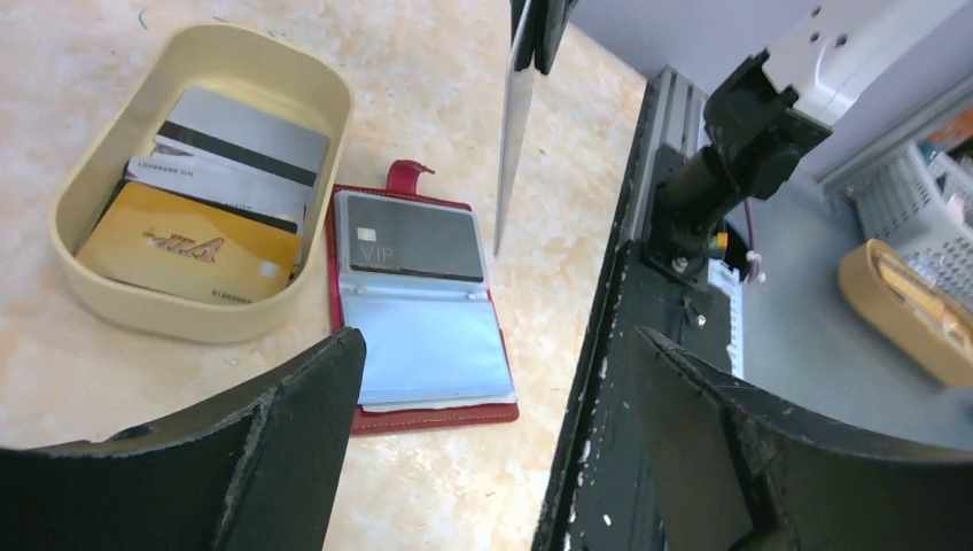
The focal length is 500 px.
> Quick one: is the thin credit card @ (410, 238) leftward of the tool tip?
yes
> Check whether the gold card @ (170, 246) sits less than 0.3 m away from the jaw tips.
yes
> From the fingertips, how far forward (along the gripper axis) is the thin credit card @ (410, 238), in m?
0.135 m
